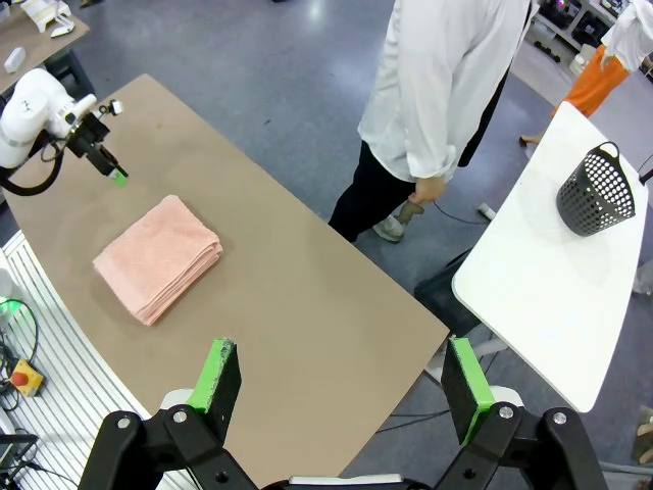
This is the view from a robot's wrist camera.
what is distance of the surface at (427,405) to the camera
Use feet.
5.4 feet
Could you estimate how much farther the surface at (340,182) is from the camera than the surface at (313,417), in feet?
4.2 feet
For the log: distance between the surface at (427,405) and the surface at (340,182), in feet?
4.1 feet
